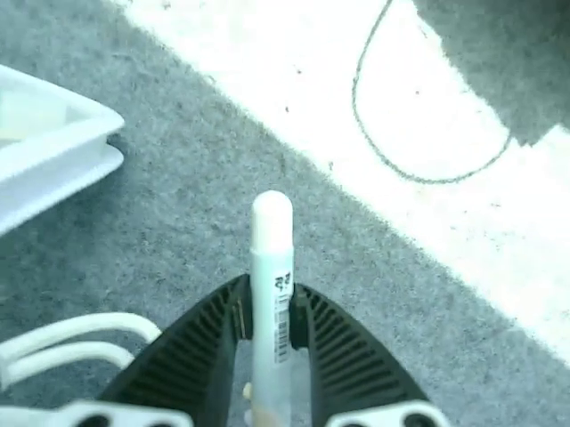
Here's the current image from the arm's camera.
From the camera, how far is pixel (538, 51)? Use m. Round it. 0.22
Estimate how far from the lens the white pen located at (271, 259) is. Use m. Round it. 0.11
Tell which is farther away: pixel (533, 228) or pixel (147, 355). pixel (533, 228)
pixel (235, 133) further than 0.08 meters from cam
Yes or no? Yes.
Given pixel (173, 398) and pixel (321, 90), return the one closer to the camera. pixel (173, 398)
